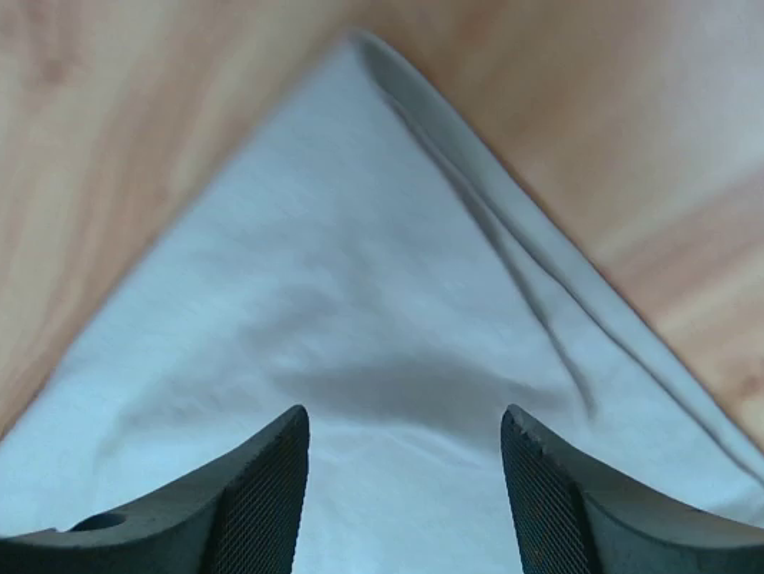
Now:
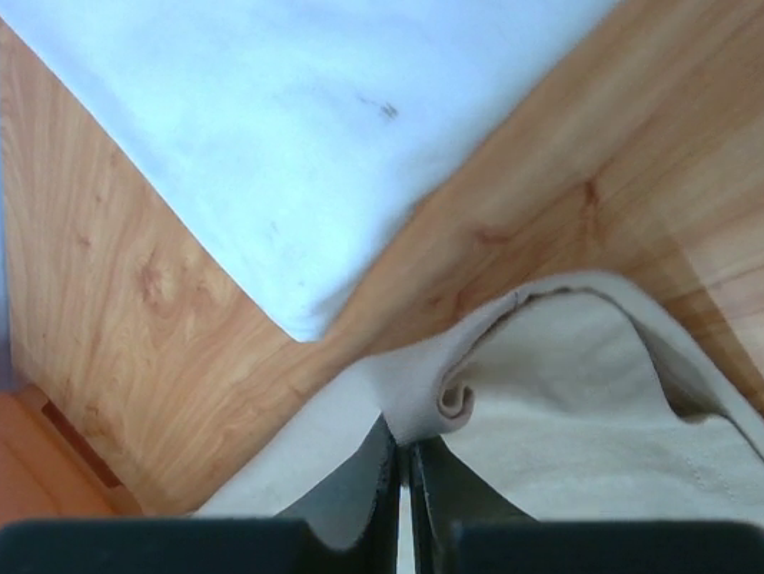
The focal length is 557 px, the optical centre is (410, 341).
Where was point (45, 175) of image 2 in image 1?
out of view
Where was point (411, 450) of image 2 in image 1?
on the gripper
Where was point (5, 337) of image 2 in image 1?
out of view
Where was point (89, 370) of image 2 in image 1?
out of view
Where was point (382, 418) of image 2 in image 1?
on the gripper
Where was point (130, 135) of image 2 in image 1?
out of view
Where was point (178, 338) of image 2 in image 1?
out of view
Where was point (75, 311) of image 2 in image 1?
out of view
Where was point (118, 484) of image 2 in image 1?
out of view
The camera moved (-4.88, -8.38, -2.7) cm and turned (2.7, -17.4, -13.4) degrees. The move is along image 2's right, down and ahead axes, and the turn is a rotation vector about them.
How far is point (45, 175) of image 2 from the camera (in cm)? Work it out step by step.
Match in image 1: out of view, so can't triangulate
Estimated depth ≈ 35.5 cm
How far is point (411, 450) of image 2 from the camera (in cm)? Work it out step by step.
Match in image 1: it moves with the camera, so can't triangulate
Estimated depth ≈ 11.3 cm
